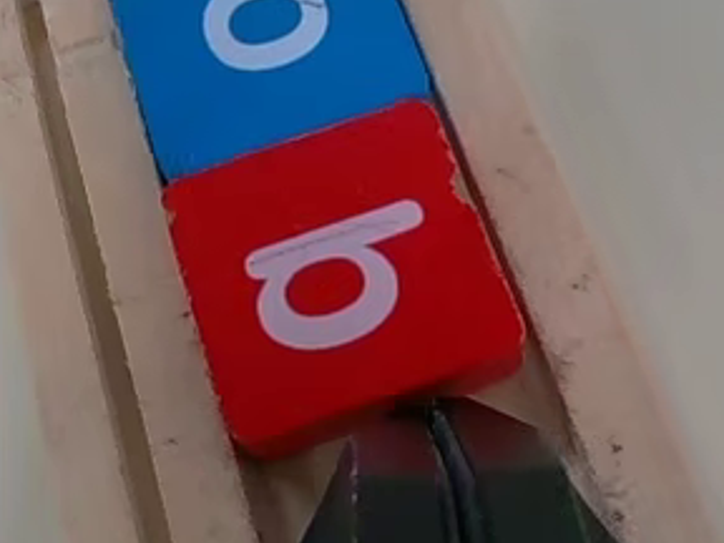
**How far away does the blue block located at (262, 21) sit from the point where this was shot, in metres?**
Somewhere near 0.113 m.

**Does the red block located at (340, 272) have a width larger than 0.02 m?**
Yes

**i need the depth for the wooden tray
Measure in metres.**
The wooden tray sits about 0.102 m away.

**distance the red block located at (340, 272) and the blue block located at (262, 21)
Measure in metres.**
It comes to 0.034 m.

